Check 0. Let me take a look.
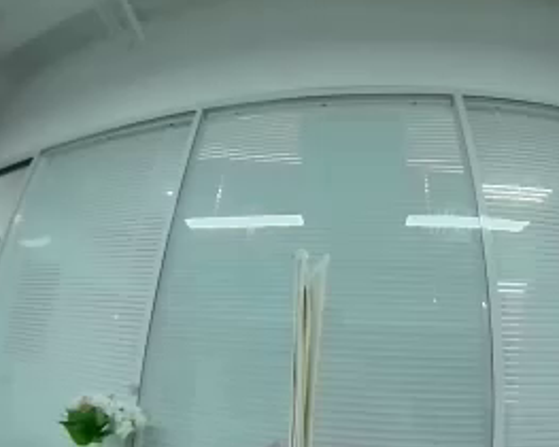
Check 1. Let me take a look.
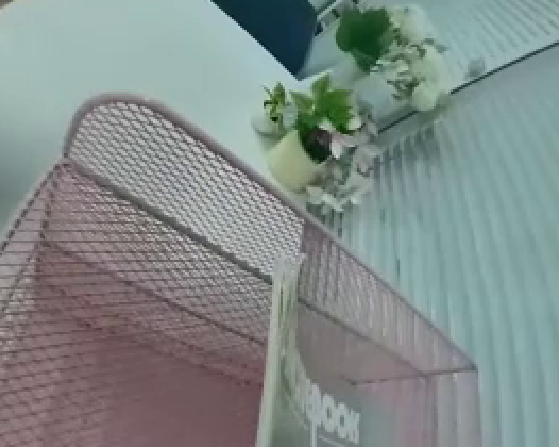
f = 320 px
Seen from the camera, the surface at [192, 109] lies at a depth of 1.8 feet.
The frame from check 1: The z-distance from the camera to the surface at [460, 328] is 1.0 feet.
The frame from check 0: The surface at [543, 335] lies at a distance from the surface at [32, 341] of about 6.3 feet.
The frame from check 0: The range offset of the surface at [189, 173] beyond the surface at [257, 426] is 1.8 feet.
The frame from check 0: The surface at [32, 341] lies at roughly 3.7 feet from the camera.
